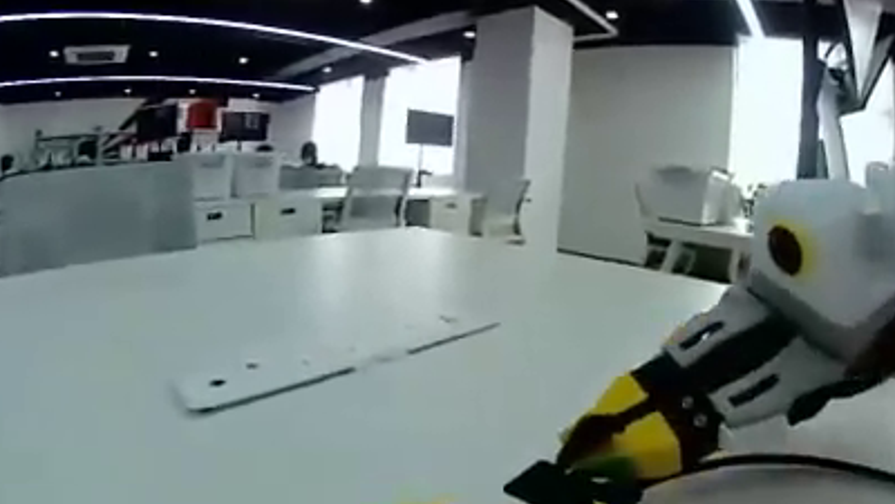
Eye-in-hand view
(1) In the real world, how wide is the pillar? [m]
Solution: 1.05
(2) From where this photo was taken, how far away is the pillar? [m]
Solution: 4.21
(3) Report the depth value at the flat white strip. [m]
Solution: 0.34
